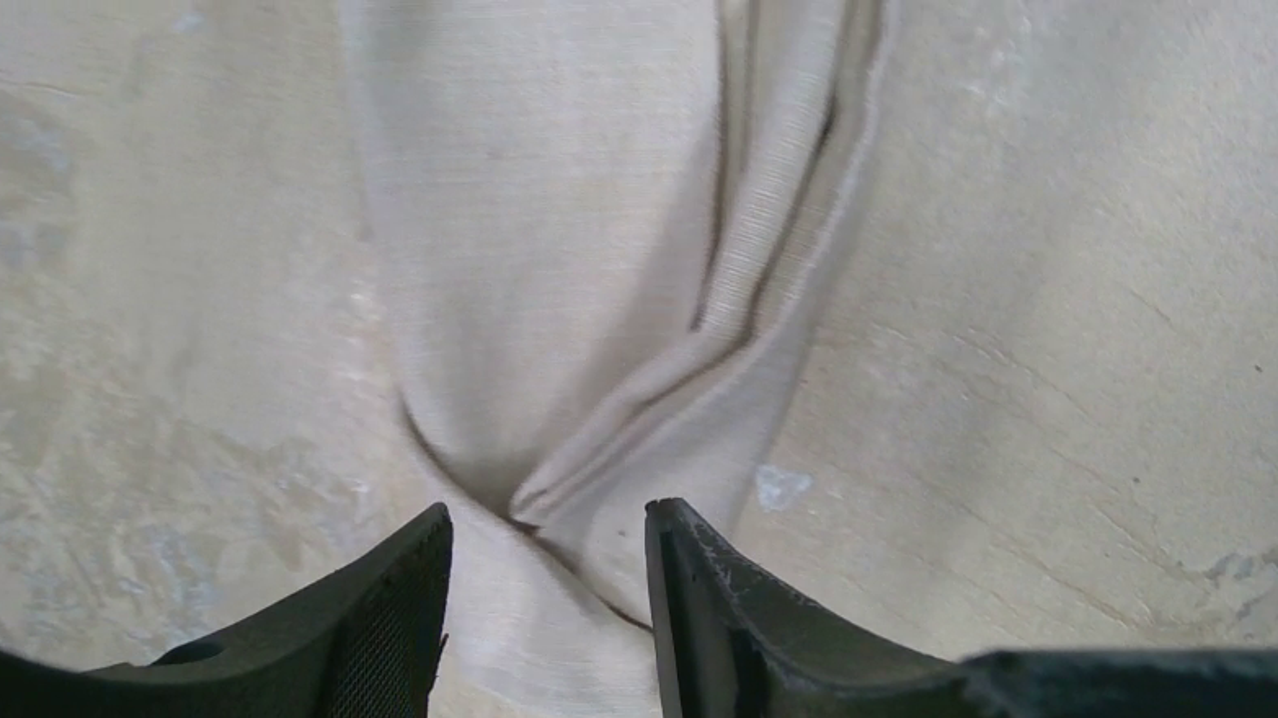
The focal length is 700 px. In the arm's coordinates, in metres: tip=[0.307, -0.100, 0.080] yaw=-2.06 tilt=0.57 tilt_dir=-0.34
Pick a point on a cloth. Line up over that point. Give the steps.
Cloth: pixel (612, 146)
Where the gripper would land: (588, 426)
Offset right in the image ≈ 0.006 m
Offset up in the image ≈ 0.079 m
Image right, in the arm's axes = (cos(yaw), sin(yaw)) = (cos(-2.06), sin(-2.06)) = (-0.470, -0.883)
Image up, in the arm's axes = (-sin(yaw), cos(yaw)) = (0.883, -0.470)
Move = offset right × image right + offset up × image up = 0.006 × (-0.470, -0.883) + 0.079 × (0.883, -0.470) = (0.067, -0.042) m
New position = tip + move = (0.307, -0.100) + (0.067, -0.042) = (0.374, -0.142) m
Distance to move = √(0.067² + (-0.042)²) = 0.079 m
Lined up to begin with (within 0.02 m)? 0.079 ≥ 0.02, so no
